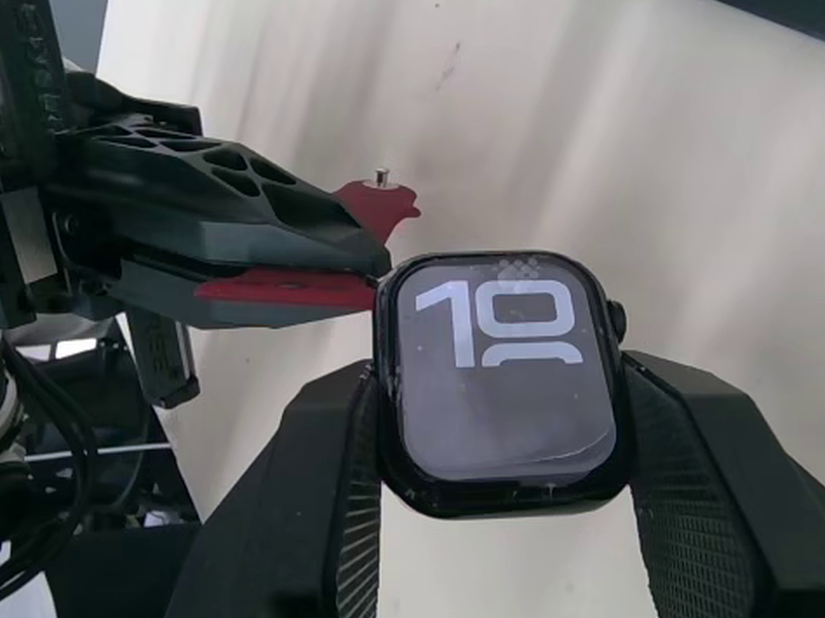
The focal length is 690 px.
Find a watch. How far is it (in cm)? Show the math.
Pixel: (507, 385)
Edges: (496, 253), (509, 514)
Span in pixels = √((509 - 496)² + (514 - 253)²) = 261 px
True span ≈ 3.8 cm
Distance = focal length × true span / span in pixels = 690 × 3.8 / 261 = 10.0 cm
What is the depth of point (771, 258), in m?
0.117
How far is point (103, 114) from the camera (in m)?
0.155
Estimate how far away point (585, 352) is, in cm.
9.4
